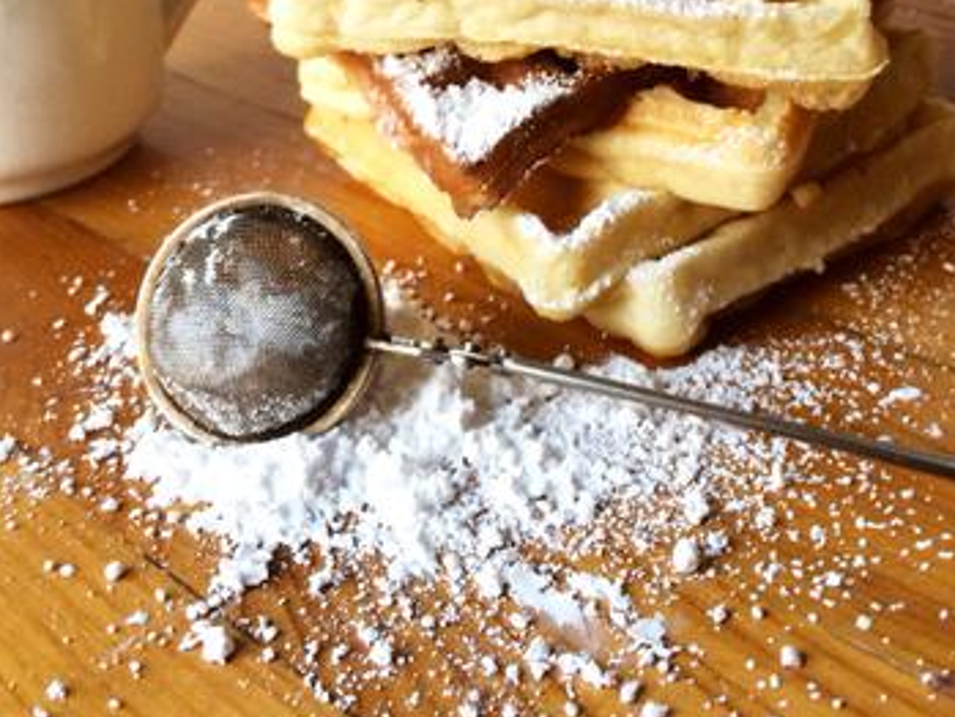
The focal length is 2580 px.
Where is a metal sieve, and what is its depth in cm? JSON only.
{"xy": [318, 348], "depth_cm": 51.1}
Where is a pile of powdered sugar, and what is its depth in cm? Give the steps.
Position in the image: (458, 472)
Endpoints: (129, 477), (792, 455)
Size in pixels = √((792 - 129)² + (477 - 455)²) = 663 px
Physical size ≈ 12.6 cm
Depth = focal length × physical size / size in pixels = 2580 × 12.6 / 663 = 49.0 cm
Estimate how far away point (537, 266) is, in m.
0.531
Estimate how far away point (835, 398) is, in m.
0.515
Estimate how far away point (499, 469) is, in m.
0.490
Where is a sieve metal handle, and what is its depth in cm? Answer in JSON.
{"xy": [767, 425], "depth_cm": 48.8}
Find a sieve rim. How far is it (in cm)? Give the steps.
Position in the image: (359, 266)
Endpoints: (146, 389), (365, 250)
Size in pixels = √((365 - 146)² + (389 - 250)²) = 259 px
Physical size ≈ 5.1 cm
Depth = focal length × physical size / size in pixels = 2580 × 5.1 / 259 = 50.8 cm
